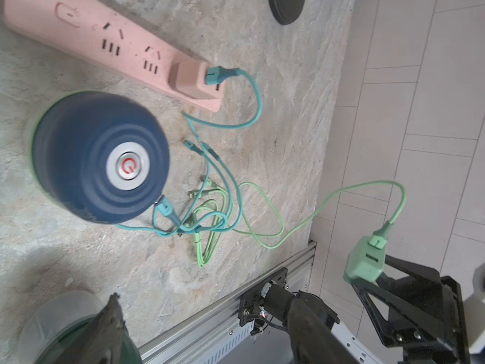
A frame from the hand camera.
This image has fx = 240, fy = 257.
Operator: How should the jaws travel relative to themselves to get to the pink power strip located at (79, 26) (mm)? Answer in a sentence.
Robot: Move the gripper 101 mm to the left, 95 mm up and 159 mm forward.
Operator: which direction should the robot hand go, and how much, to face the blue grinder located at (99, 157) straight on
In mm, please. Tell me briefly.
Robot: 62 mm to the left and 30 mm up.
Operator: How much approach distance remains between the fingertips and the blue grinder located at (99, 157) (mm)? Tell me briefly.
Robot: The blue grinder located at (99, 157): 67 mm.
